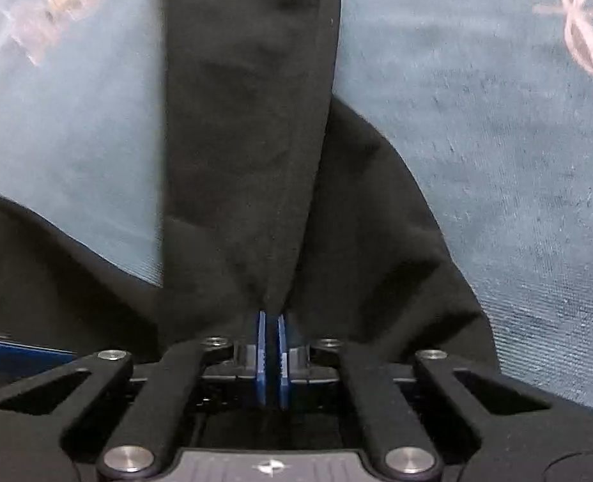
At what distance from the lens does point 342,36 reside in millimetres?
247

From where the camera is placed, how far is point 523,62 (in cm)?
19.6

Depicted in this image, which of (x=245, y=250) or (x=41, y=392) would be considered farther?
(x=245, y=250)

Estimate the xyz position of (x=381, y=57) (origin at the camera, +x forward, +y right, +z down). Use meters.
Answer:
(0.232, 0.045, -0.094)

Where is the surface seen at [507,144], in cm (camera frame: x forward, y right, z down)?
(19.0, 9.2, -4.1)

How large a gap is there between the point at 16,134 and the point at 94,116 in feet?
0.403

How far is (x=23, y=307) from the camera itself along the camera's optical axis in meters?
0.290

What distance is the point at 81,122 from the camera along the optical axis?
1.088ft

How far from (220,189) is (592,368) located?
17.6cm

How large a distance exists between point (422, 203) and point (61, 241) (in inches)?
8.90

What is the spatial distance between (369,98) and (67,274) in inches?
8.13

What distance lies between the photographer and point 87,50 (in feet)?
1.202

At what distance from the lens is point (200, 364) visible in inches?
3.79

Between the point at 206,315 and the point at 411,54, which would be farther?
the point at 411,54

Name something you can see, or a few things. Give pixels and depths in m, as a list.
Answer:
- black limb (249,79): 0.247 m

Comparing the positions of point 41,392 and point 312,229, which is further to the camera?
point 312,229

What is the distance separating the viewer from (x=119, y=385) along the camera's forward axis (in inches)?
3.30

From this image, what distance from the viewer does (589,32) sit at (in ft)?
0.599
